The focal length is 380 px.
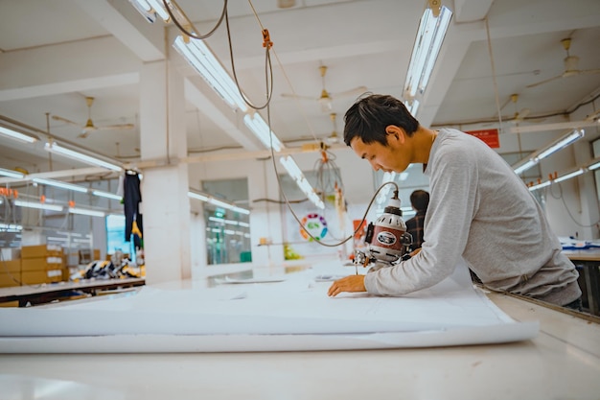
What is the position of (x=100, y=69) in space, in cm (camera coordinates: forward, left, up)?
(470, 246, 161)

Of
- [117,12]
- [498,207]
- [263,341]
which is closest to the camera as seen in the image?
[263,341]

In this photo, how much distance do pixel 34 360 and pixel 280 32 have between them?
4.28 meters

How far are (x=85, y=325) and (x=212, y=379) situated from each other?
0.42 metres

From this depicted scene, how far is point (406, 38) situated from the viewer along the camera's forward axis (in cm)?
432

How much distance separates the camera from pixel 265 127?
4352 millimetres

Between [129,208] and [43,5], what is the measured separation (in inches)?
93.2

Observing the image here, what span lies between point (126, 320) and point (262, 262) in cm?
909

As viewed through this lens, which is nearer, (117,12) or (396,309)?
(396,309)

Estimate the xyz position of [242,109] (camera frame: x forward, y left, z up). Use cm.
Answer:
(376, 56, 89)

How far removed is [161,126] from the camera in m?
4.48

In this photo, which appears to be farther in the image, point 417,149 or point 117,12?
point 117,12

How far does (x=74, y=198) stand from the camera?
9992 millimetres

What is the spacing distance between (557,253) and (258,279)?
2013 millimetres

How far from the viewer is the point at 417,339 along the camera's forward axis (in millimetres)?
703

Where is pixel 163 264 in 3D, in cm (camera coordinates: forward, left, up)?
(431, 154, -73)

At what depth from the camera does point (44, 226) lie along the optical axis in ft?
29.0

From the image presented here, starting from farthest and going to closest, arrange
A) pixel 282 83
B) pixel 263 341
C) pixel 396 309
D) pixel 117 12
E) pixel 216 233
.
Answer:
1. pixel 216 233
2. pixel 282 83
3. pixel 117 12
4. pixel 396 309
5. pixel 263 341

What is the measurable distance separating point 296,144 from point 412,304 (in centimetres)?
895

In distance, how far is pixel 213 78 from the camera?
10.2 feet

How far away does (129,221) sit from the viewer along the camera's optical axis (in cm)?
437

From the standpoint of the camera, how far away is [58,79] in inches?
189

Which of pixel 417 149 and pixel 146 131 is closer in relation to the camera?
pixel 417 149
